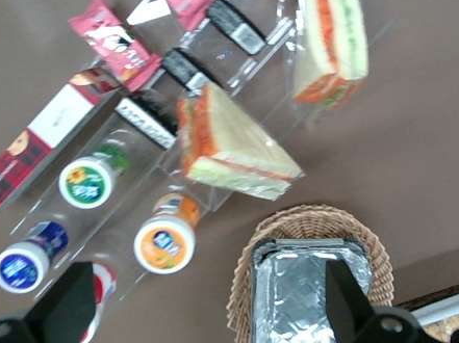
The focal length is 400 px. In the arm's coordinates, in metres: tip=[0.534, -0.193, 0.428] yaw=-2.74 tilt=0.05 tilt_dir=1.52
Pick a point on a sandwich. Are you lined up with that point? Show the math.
Sandwich: pixel (230, 153)
Where the gripper would land: (232, 153)
Offset right in the picture: about -0.001 m
Offset up in the picture: about -0.001 m
Picture right, in the arm's axes = (cos(yaw), sin(yaw)) = (cos(-2.74), sin(-2.74)) = (-0.920, -0.391)
Picture up, in the arm's axes = (-sin(yaw), cos(yaw)) = (0.391, -0.920)
Move = offset right * picture right + offset up * picture up = -0.001 * (-0.920, -0.391) + (-0.001) * (0.391, -0.920) = (0.001, 0.001) m
Goal = tip + move = (0.534, -0.193) + (0.001, 0.001) = (0.535, -0.192) m
Length of the move = sqrt(0.001^2 + 0.001^2) = 0.001 m
Lined up (within 0.02 m)? 0.001 < 0.02, so yes
